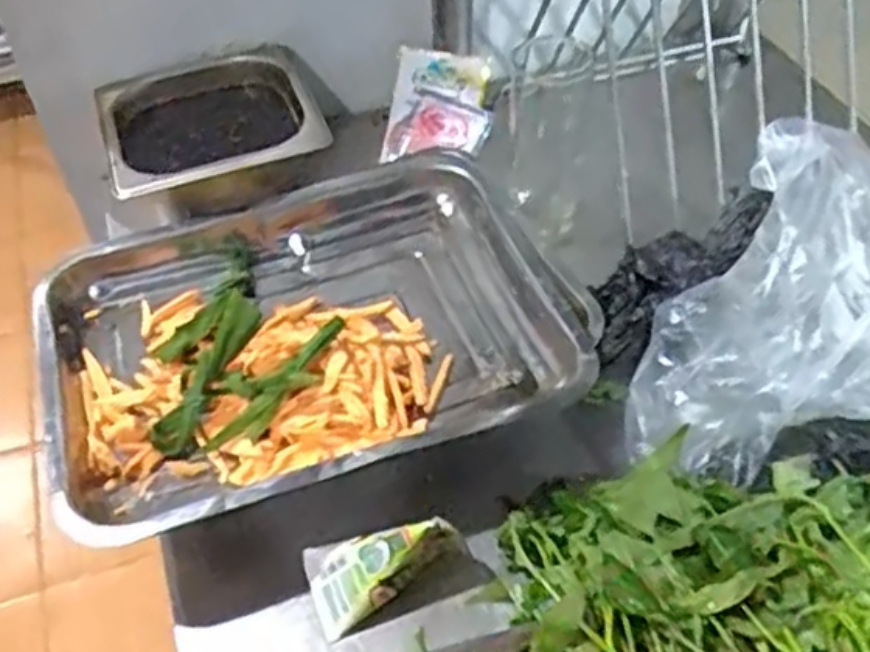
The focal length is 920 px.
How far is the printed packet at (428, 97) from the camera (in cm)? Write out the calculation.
Opposite edges: (402, 46), (402, 156)
Actual span ≈ 9.7 cm
Span in pixels = 156 − 46 = 110 px
Depth = focal length × actual span / span in pixels = 920 × 9.7 / 110 = 81.1 cm
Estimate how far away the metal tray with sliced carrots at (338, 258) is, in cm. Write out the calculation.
Opposite edges: (45, 476), (597, 300)
Actual span ≈ 40.7 cm
Span in pixels = √((597 − 45)² + (476 − 300)²) = 579 px
Depth = focal length × actual span / span in pixels = 920 × 40.7 / 579 = 64.7 cm
